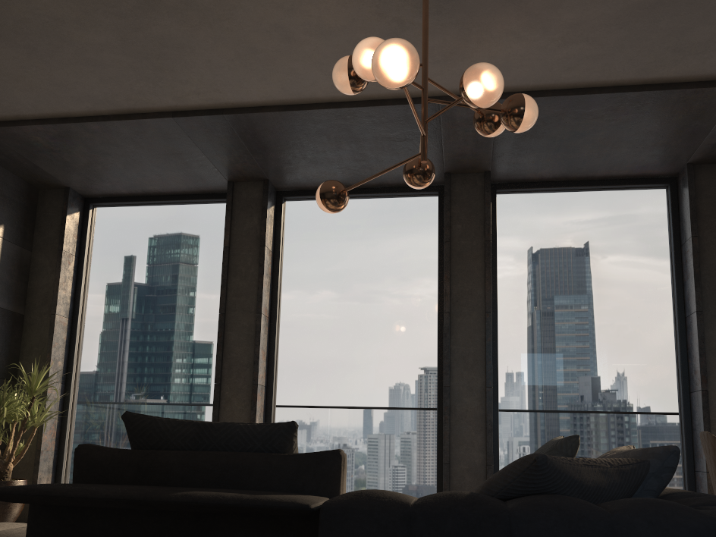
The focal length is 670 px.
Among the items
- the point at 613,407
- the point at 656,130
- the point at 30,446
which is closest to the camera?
the point at 656,130

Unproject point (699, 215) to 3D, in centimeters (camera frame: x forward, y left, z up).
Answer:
(535, -269, 42)

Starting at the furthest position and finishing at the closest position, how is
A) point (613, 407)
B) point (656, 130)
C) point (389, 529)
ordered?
1. point (613, 407)
2. point (656, 130)
3. point (389, 529)

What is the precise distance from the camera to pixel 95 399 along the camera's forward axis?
6004 millimetres

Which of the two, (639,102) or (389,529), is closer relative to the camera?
(389,529)

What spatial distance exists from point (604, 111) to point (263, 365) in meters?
3.28

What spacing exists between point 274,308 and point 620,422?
304cm

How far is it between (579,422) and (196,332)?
3.38 metres

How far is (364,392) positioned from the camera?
5.64m

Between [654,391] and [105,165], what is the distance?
4.91 m

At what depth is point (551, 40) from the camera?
402 centimetres

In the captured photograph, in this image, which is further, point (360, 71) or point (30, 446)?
point (30, 446)

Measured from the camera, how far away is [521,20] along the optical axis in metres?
3.85

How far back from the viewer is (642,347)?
5397mm

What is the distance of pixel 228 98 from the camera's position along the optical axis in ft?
15.6

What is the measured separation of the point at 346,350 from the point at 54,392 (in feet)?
8.65

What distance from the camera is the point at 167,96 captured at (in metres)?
4.75

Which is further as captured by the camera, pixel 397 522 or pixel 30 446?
pixel 30 446

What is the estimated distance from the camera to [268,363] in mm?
5799

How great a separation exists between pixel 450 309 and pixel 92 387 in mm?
3321

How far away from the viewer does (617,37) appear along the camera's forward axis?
3979 mm

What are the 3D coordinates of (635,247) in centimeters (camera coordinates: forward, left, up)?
(563, -230, 17)

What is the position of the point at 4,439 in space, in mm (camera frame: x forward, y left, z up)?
(5288, 2852, -1378)
